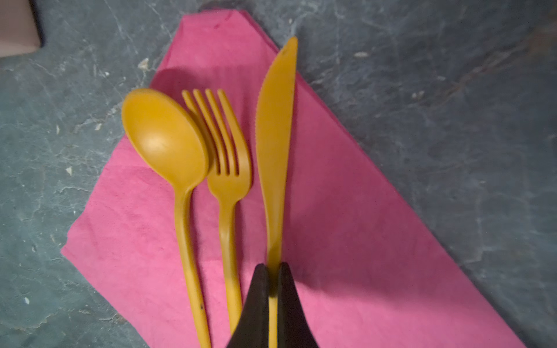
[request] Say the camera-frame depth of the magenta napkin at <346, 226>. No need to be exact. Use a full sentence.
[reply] Looking through the camera, the magenta napkin at <346, 226> is about 9 centimetres away.
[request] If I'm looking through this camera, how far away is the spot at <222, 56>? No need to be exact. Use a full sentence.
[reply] In this image, the depth of the spot at <222, 56> is roughly 8 centimetres.
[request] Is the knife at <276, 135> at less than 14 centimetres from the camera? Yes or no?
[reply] Yes
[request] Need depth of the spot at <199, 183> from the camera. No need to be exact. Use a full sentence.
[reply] The spot at <199, 183> appears at a camera distance of 10 centimetres.
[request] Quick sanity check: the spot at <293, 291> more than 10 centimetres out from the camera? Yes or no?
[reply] No
